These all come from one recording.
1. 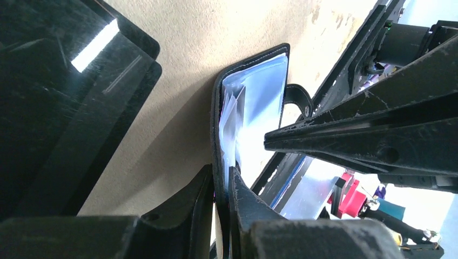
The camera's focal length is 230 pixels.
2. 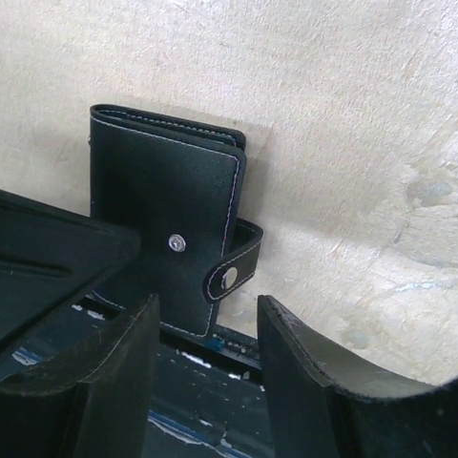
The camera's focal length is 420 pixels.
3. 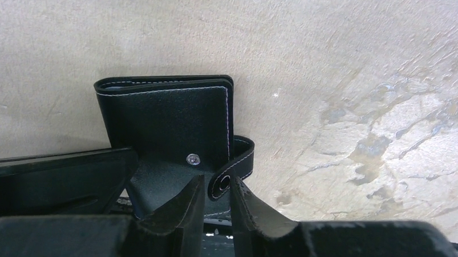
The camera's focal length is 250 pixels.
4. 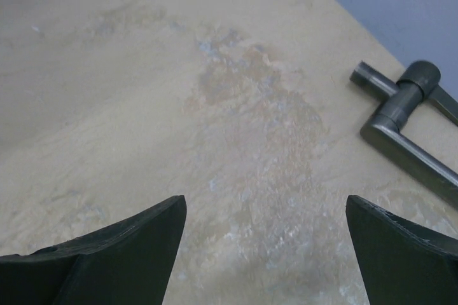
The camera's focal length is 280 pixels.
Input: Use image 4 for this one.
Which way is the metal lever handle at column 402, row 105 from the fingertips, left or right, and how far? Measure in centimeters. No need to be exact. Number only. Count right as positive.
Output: 11
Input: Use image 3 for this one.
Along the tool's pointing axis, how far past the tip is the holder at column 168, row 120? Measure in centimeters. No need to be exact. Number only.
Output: 2
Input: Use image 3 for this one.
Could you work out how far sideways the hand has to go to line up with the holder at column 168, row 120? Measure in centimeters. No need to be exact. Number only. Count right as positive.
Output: -3
